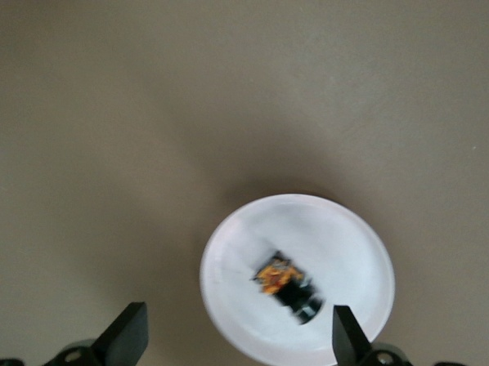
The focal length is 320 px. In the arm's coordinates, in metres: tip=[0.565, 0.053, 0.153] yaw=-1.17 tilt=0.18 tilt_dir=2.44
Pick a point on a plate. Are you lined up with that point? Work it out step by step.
Plate: pixel (343, 245)
Spot straight below the gripper: (275, 227)
Offset right in the image ≈ 0.065 m
Offset up in the image ≈ -0.016 m
Image right, in the arm's axes = (cos(yaw), sin(yaw)) = (cos(-1.17), sin(-1.17)) = (0.390, -0.921)
Image up, in the arm's axes = (-sin(yaw), cos(yaw)) = (0.921, 0.390)
Move = offset right × image right + offset up × image up = 0.065 × (0.390, -0.921) + (-0.016) × (0.921, 0.390) = (0.011, -0.066) m
Goal = tip + move = (0.565, 0.053) + (0.011, -0.066) = (0.576, -0.013) m
Length of the move = √(0.011² + (-0.066)²) = 0.067 m
Lined up (within 0.02 m)? 0.067 ≥ 0.02, so no
